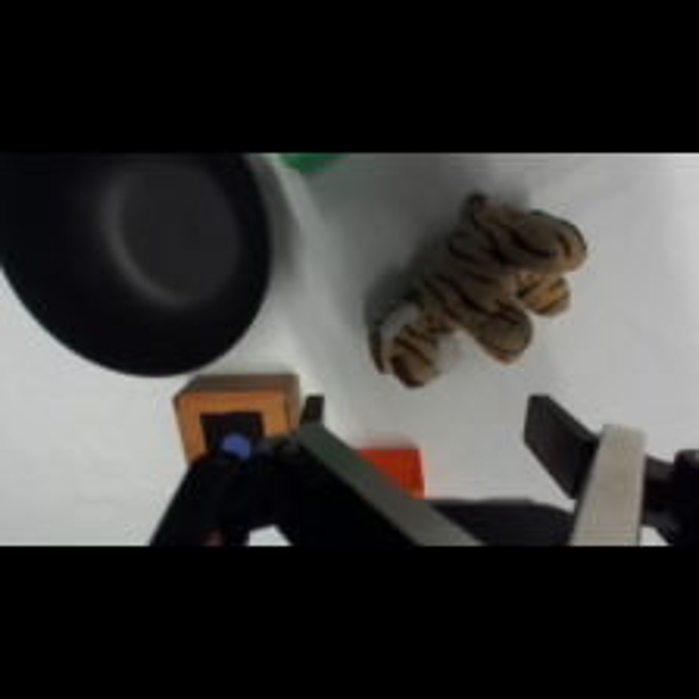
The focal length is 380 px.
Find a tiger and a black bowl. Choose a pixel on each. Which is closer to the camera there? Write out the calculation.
Tiger: pixel (475, 288), depth ≈ 21.3 cm
Black bowl: pixel (132, 257), depth ≈ 28.6 cm
Depths: 21.3 < 28.6
Closer to the camera: tiger
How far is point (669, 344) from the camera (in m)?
0.274
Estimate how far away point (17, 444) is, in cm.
35.9
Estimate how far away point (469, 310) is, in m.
0.217
